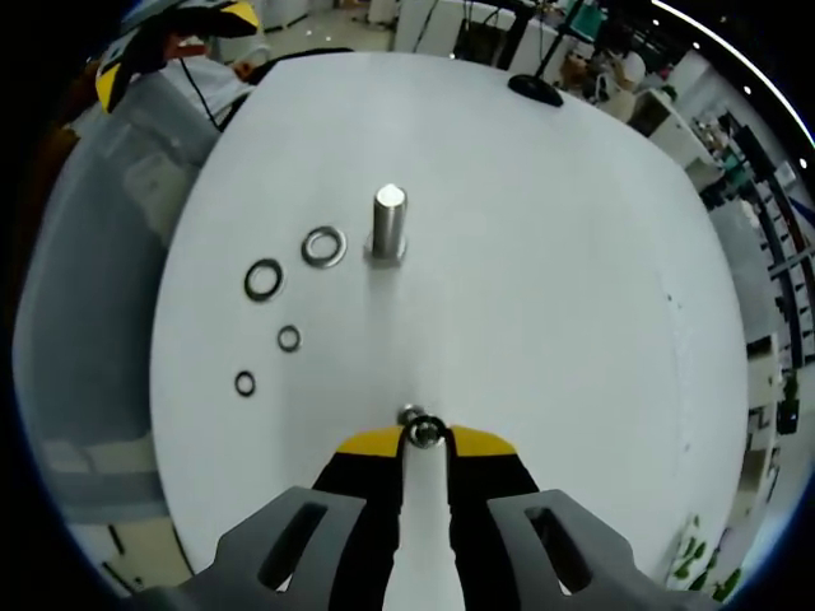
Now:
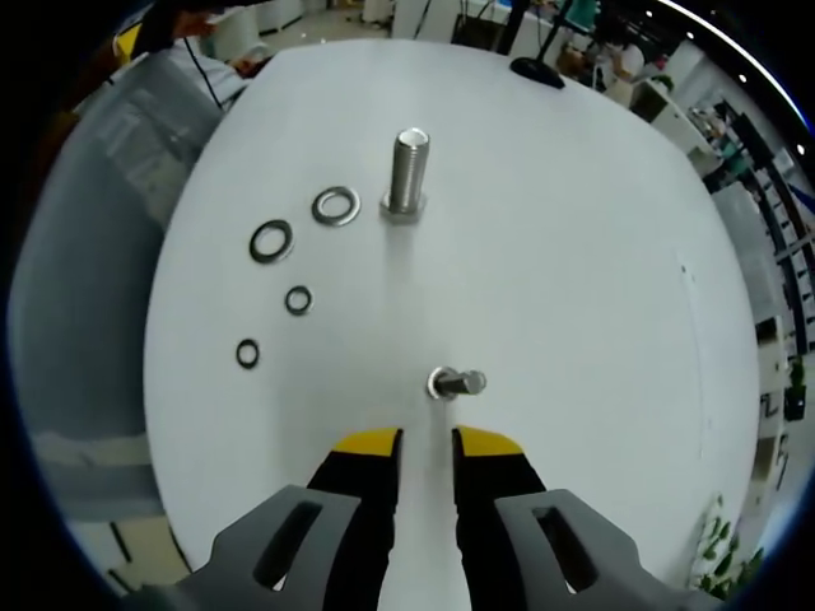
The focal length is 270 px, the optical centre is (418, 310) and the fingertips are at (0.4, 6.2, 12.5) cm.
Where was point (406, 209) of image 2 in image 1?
[389, 256]
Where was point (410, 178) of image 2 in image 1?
[390, 233]
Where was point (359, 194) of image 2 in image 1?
[345, 235]
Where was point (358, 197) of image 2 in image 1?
[344, 239]
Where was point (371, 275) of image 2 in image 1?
[354, 317]
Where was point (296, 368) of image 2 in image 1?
[288, 398]
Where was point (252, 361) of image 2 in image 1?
[249, 390]
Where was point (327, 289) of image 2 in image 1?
[316, 327]
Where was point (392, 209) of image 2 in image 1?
[376, 254]
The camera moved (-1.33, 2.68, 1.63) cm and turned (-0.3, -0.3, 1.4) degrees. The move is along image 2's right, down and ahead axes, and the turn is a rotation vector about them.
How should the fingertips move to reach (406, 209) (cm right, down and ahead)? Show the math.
Match in image 1: (389, 256)
Lens distortion: too large to triangulate
Depth by eye ≈ 16.8 cm
Right of the camera ≈ -0.7 cm
Down from the camera ≈ -6.6 cm
Offset = (right, down, depth) − fingertips = (-0.7, -6.6, 16.8) − (0.4, 6.2, 12.5) = (-1.1, -12.8, 4.3) cm
Between the fingers? no
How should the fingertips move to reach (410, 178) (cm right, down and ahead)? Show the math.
Match in image 1: (390, 233)
Lens distortion: too large to triangulate
Depth by eye ≈ 14.1 cm
Right of the camera ≈ -0.4 cm
Down from the camera ≈ -7.5 cm
Offset = (right, down, depth) − fingertips = (-0.4, -7.5, 14.1) − (0.4, 6.2, 12.5) = (-0.8, -13.7, 1.6) cm
Between the fingers? no
